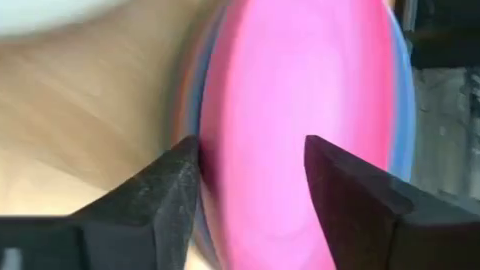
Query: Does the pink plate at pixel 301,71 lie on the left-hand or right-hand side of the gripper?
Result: Right.
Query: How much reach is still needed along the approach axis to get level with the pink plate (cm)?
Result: 10.8cm.
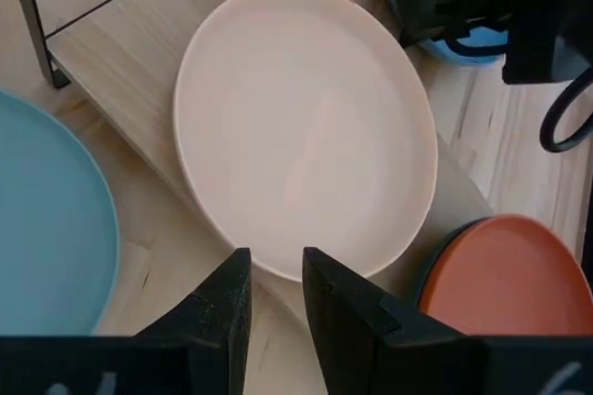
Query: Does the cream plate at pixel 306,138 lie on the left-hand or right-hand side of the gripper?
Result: Right.
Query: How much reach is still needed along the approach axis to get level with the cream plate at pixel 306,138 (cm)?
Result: 15.0cm.
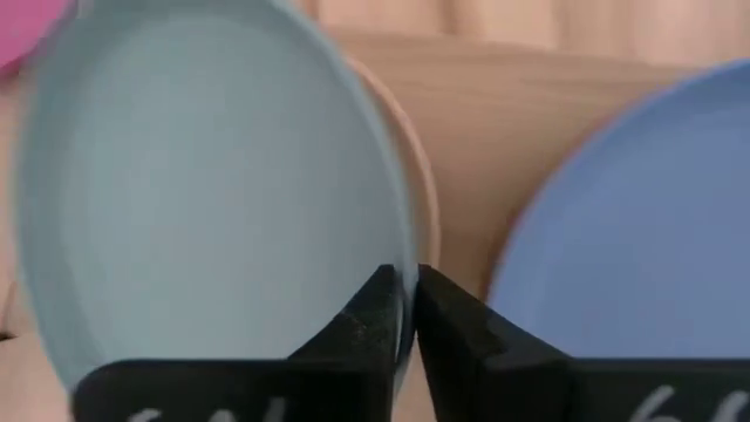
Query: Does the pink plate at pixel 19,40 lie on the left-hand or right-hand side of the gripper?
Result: Left.
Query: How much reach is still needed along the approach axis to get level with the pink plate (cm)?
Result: 21.5cm.
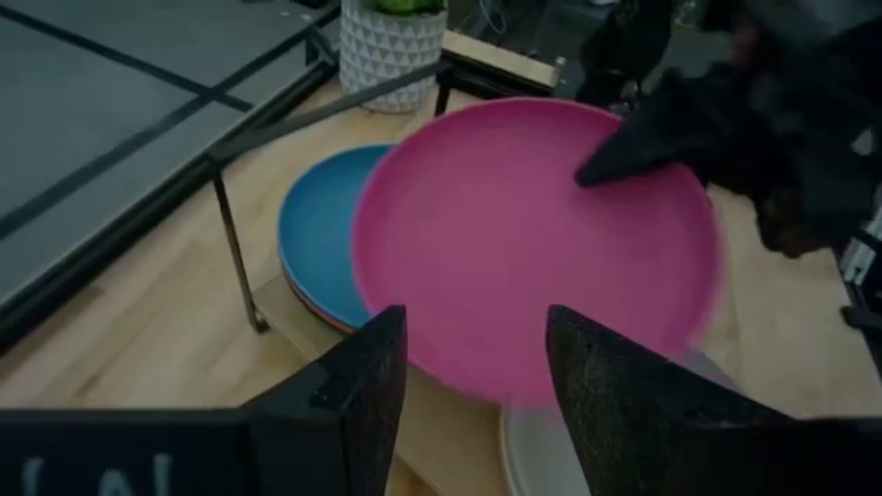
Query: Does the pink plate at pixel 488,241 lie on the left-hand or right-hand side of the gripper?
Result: Right.
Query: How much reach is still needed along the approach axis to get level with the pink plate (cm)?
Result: 13.8cm.
